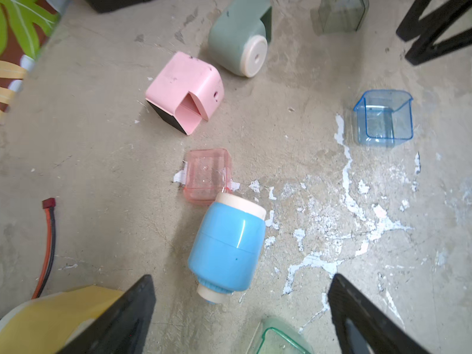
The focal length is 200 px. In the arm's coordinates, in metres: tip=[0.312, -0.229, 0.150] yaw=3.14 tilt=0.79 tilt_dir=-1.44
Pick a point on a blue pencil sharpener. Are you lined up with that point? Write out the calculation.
Blue pencil sharpener: at (226, 248)
Spot straight below the gripper: (255, 268)
Offset right in the image: about -0.021 m
Offset up in the image: about 0.015 m
Image right, in the arm's axes = (cos(yaw), sin(yaw)) = (cos(3.14), sin(3.14)) = (-1.000, 0.002)
Image up, in the arm's axes = (-sin(yaw), cos(yaw)) = (-0.002, -1.000)
Move = offset right * image right + offset up * image up = -0.021 * (-1.000, 0.002) + 0.015 * (-0.002, -1.000) = (0.021, -0.015) m
New position = tip + move = (0.312, -0.229) + (0.021, -0.015) = (0.333, -0.244) m
Distance to move = sqrt(0.021^2 + (-0.015)^2) = 0.026 m
Lined up (within 0.02 m)? 0.026 >= 0.02, so no
